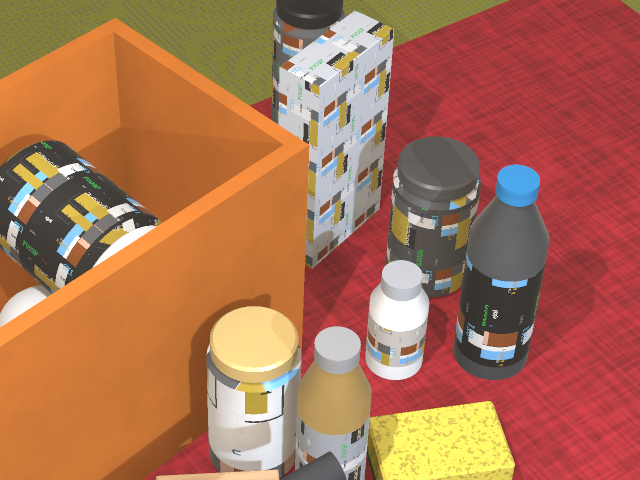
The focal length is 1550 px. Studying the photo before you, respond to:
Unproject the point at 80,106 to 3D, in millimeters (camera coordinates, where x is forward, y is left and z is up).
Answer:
(1150, 178, 99)

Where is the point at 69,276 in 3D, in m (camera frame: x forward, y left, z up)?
(1.046, 0.169, -0.025)

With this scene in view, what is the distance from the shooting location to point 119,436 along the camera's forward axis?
106.3cm

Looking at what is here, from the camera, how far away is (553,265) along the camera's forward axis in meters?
1.29

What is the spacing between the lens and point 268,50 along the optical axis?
2.75 metres

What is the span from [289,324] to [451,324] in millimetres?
219

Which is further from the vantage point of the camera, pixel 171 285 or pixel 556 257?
pixel 556 257

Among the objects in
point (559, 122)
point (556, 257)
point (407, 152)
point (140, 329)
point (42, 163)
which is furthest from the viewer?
point (559, 122)

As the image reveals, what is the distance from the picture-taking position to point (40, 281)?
3.538 feet

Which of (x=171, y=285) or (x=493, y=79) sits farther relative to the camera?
(x=493, y=79)

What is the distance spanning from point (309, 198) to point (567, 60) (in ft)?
1.27

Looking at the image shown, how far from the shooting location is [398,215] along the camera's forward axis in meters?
1.21

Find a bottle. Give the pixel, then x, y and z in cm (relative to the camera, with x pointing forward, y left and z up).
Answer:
(502, 279), at (111.9, -13.2, -2.9)

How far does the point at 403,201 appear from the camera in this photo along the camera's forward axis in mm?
1193

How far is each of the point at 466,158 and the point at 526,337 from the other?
0.476 ft

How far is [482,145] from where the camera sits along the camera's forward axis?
1.40 metres

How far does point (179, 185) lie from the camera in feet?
3.87

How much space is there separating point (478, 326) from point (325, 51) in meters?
0.24
